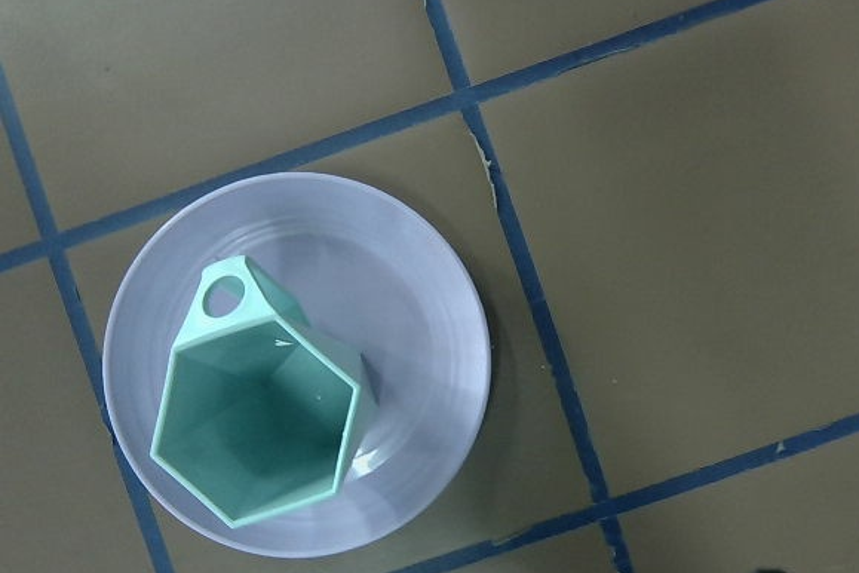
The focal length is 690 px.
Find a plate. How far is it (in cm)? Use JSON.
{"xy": [377, 279], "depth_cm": 37.3}
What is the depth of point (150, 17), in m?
0.376
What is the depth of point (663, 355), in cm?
37.7
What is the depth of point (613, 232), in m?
0.376
